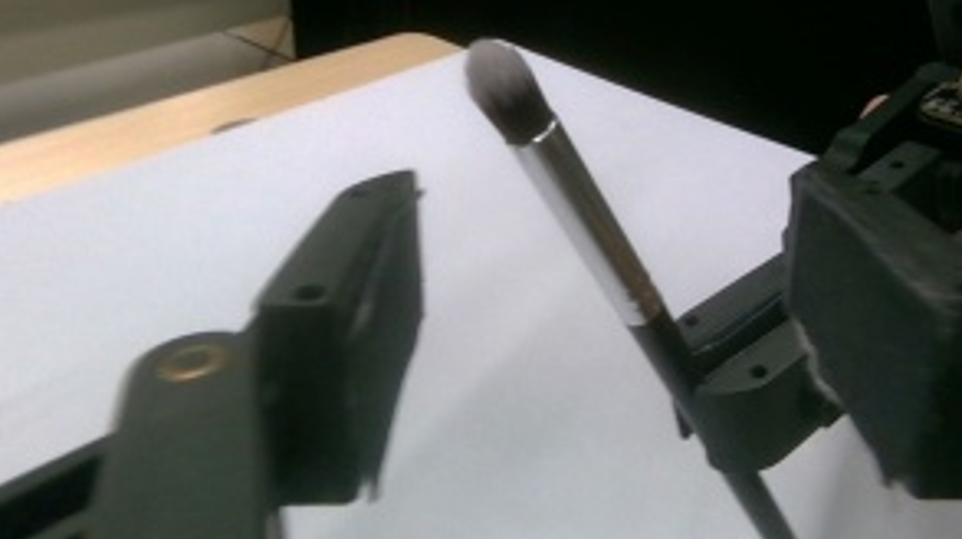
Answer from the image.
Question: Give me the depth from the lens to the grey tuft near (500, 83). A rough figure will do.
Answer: 9 centimetres

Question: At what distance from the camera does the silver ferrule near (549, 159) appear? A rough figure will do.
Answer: 9 centimetres

